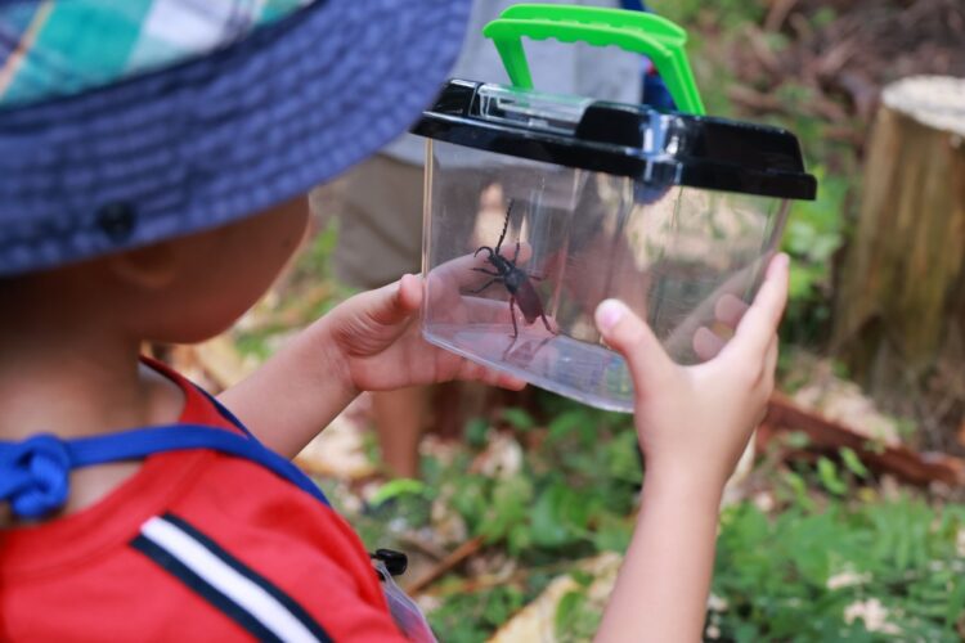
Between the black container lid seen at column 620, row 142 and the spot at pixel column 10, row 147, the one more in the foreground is the spot at pixel column 10, row 147.
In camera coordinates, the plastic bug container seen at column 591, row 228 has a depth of seventy-nine centimetres.
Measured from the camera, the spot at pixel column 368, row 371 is eighty-seven centimetres away.
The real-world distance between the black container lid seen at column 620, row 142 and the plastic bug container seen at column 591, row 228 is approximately eight centimetres.
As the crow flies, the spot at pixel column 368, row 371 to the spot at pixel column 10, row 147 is thirty centimetres.
